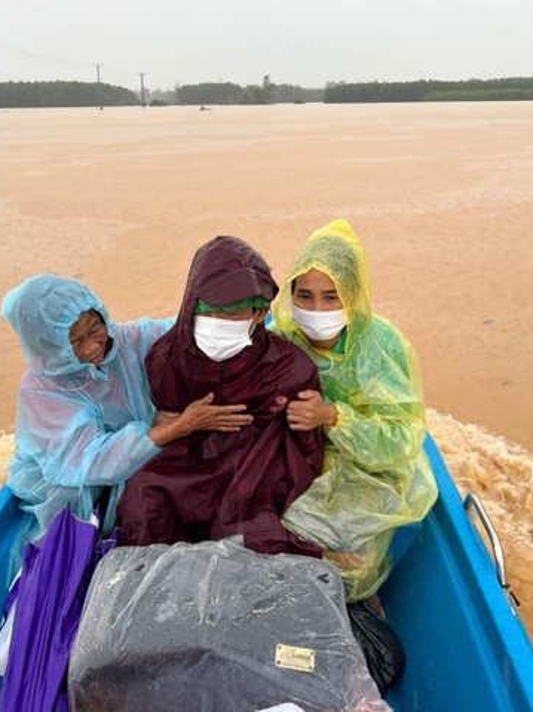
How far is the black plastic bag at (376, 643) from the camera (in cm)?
189.7
